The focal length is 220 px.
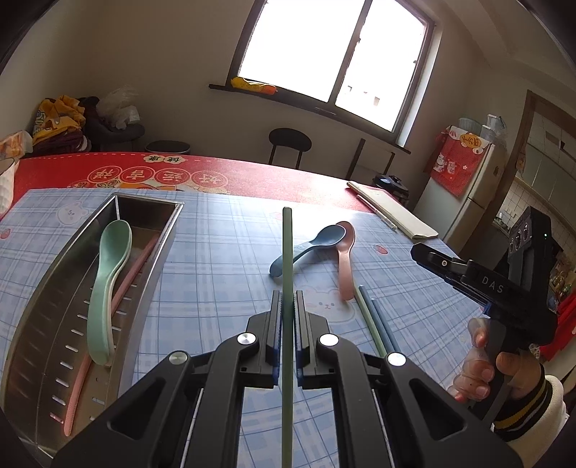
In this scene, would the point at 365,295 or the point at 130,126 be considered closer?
the point at 365,295

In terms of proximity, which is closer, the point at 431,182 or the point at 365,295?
the point at 365,295

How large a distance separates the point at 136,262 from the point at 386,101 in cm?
188.8

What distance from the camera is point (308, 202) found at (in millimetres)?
431

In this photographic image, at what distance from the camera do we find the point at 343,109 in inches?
51.47

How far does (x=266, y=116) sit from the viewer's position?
109.7 cm

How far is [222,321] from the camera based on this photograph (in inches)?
6.74

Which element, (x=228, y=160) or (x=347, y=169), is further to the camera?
(x=347, y=169)

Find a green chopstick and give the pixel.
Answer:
(287, 252)

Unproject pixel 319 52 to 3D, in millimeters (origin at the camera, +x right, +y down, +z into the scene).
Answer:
(209, -1197, 1028)

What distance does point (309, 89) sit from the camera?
1193 millimetres

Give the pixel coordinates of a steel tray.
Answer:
[47, 288]

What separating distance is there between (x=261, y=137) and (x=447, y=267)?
3.957ft

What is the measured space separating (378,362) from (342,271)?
0.614 feet

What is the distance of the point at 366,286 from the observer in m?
0.265

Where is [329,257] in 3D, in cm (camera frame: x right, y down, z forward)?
(5.8, 2.4, 29.6)

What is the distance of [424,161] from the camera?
1.618 metres

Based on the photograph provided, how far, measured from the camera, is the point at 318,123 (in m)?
1.218

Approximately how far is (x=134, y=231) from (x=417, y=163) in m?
2.042
